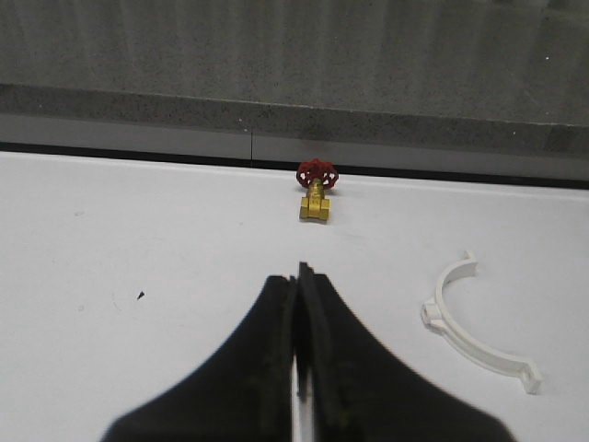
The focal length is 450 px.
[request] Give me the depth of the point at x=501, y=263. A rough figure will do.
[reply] That's 492 millimetres.
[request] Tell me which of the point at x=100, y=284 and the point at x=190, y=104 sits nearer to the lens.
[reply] That's the point at x=100, y=284.
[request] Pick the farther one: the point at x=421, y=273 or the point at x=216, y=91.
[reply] The point at x=216, y=91 is the farther one.
